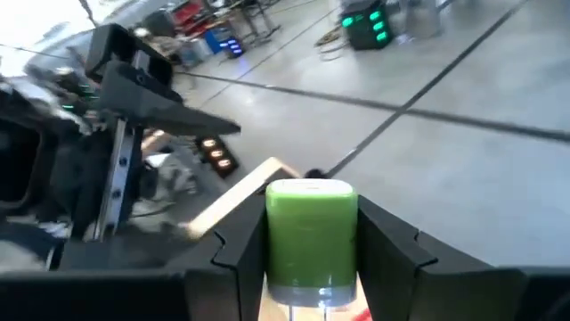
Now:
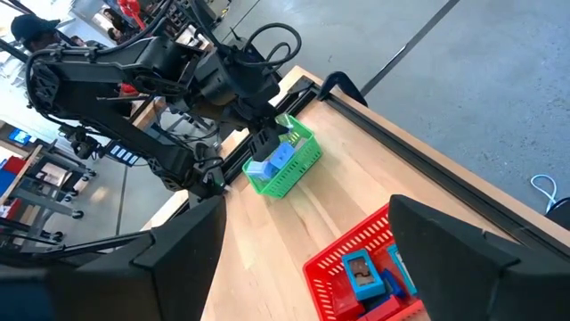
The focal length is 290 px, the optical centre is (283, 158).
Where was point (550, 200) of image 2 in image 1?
hidden
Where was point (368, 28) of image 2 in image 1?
[324, 129]
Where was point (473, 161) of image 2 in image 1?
hidden
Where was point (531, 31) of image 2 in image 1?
[454, 150]
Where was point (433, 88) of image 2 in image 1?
[382, 187]
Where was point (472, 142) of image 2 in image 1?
hidden
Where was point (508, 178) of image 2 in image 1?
hidden
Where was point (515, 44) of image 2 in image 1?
[444, 158]
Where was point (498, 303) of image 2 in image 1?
on the gripper
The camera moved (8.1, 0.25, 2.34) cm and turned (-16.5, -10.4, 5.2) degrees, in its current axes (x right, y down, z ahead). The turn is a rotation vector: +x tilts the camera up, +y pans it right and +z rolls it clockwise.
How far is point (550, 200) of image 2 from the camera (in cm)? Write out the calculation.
In image 1: hidden, so can't triangulate
Depth: about 96.8 cm
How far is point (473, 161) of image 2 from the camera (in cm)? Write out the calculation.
In image 1: hidden, so can't triangulate
Depth: about 119.6 cm
